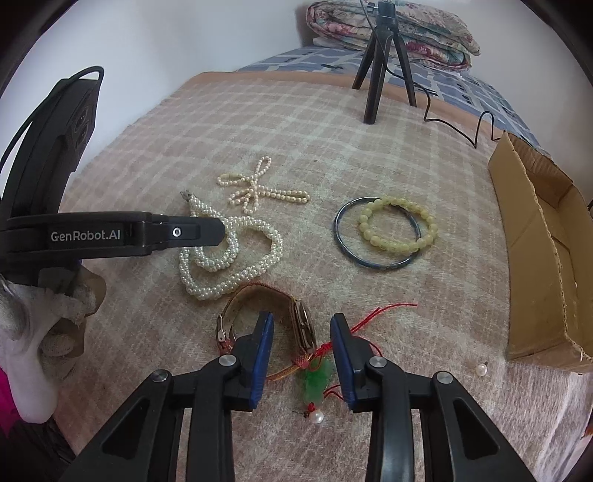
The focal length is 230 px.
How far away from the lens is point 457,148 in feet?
0.74

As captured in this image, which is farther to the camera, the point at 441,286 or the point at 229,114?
the point at 229,114

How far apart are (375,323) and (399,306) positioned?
0.02 metres

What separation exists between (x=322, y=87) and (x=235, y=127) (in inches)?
7.45

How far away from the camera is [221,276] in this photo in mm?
158

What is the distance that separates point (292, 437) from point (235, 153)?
26.3 centimetres

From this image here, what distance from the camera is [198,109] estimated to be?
316 millimetres

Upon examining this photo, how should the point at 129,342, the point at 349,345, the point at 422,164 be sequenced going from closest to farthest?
the point at 349,345
the point at 129,342
the point at 422,164

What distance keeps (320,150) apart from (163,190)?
17.5cm

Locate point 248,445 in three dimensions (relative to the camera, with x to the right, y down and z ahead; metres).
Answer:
(-0.030, 0.114, 0.101)

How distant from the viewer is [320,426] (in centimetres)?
10.7

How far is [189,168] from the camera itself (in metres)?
0.22

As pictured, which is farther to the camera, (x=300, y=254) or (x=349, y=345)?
(x=300, y=254)

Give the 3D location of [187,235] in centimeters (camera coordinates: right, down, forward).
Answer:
(-6.3, -1.3, 12.0)

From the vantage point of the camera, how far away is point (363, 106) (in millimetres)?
279

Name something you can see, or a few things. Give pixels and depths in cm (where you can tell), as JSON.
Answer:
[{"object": "loose pearl", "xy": [481, 370]}, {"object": "open cardboard box", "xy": [534, 260]}, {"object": "tripod", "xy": [378, 82], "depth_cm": 22.6}, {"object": "dark bangle", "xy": [339, 238]}, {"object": "brown-strapped watch", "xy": [259, 293], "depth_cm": 14.7}, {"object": "yellow bead bracelet", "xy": [398, 226]}]

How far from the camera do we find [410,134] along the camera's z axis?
238mm

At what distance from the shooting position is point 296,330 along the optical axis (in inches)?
4.68
